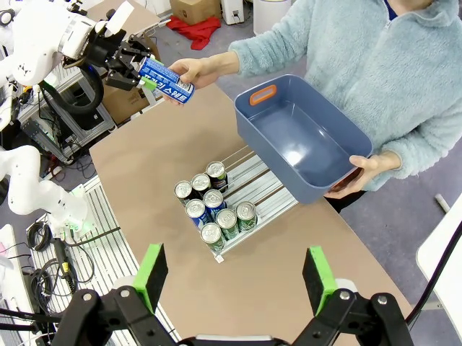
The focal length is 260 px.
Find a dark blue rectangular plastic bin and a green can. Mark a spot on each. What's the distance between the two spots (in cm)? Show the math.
Dark blue rectangular plastic bin: at (300, 135), depth ≈ 62.1 cm
Green can: at (246, 210), depth ≈ 64.5 cm
Difference in the image plane ≈ 23.1 cm
Depth difference = 64.5 − 62.1 = 2.4 cm
Total distance = √(difference in the image plane² + depth difference²) = √(23.1² + 2.4²) = 23.2 cm
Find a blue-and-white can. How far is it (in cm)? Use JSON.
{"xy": [169, 82], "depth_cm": 51.0}
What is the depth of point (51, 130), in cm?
200.0
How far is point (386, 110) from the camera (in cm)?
50.2
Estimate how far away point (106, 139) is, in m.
0.981
